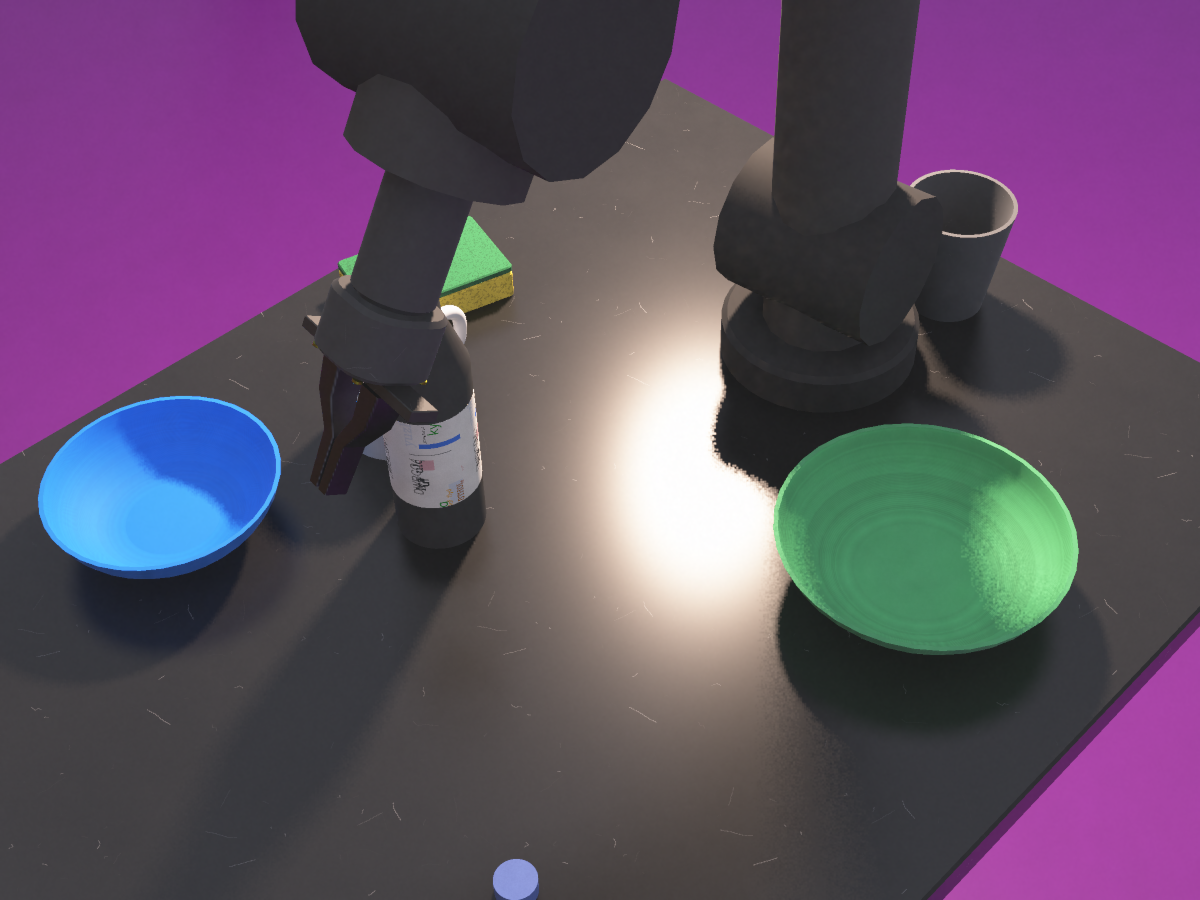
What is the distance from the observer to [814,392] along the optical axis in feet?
3.65

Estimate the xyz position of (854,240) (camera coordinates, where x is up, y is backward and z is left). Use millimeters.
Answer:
(137, -1041, -166)

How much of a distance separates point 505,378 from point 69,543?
1.068 ft

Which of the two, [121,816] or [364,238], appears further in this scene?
[121,816]

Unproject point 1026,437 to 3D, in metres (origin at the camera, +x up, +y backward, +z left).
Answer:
(0.009, -1.112, -0.297)

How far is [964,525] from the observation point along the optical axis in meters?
1.05

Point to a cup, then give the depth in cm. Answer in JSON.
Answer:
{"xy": [965, 255], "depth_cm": 114.0}

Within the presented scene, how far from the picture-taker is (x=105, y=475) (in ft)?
3.55

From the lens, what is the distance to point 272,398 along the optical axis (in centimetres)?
115.4

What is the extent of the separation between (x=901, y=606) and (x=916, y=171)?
1.94 m

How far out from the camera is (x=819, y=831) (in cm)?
89.9

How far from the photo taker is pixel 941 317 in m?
1.20

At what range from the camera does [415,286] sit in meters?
0.70

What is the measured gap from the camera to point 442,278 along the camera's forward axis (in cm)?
70.5

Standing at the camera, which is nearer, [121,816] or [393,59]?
[393,59]

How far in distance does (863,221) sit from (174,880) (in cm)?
58.5

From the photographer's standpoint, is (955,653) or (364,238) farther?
(955,653)

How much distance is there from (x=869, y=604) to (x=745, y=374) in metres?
0.21
